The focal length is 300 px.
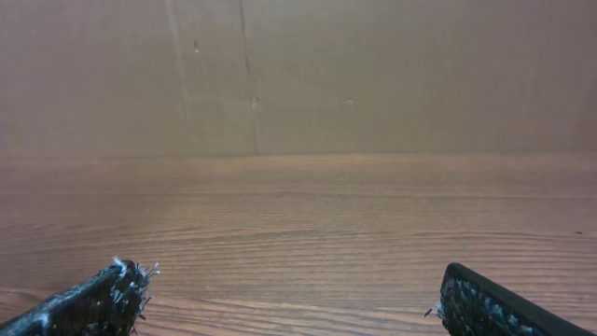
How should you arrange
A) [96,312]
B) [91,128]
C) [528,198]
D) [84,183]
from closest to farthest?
[96,312] → [528,198] → [84,183] → [91,128]

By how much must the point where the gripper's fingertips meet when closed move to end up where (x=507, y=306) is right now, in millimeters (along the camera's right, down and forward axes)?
(47, -4, -28)

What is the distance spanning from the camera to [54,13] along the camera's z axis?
0.587 m

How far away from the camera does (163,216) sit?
466 mm

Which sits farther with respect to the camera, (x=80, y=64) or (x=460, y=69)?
(x=80, y=64)

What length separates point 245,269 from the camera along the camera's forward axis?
353 mm

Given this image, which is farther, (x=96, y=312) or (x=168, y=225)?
(x=168, y=225)

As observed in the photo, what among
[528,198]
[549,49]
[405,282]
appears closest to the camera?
[405,282]

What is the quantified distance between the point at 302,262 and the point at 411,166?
309mm

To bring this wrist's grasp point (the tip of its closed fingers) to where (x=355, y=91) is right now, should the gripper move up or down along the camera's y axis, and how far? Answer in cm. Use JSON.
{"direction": "up", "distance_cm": 17.7}

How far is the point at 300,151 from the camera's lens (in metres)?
0.643

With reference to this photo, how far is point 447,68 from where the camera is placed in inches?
21.21

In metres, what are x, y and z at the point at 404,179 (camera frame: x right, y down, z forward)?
(0.185, 0.022, 0.516)

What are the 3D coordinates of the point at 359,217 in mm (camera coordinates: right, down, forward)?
(90, 71, 428)

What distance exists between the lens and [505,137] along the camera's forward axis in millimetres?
578

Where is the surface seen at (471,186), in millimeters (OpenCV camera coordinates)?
(279, 31, 479)

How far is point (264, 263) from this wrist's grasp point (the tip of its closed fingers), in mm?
278

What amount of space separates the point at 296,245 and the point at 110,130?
54.2 cm

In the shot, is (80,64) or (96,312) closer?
(96,312)

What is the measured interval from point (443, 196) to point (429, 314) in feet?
0.733

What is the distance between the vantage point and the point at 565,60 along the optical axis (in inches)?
20.13

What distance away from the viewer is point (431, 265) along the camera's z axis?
33.8 cm

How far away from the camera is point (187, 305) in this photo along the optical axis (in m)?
0.311

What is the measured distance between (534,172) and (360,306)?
417 millimetres

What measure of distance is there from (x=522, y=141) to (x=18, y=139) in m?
1.105

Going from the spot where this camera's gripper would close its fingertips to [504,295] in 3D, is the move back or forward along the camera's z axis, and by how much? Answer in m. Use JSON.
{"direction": "back", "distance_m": 0.025}

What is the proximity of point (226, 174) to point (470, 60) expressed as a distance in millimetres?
488
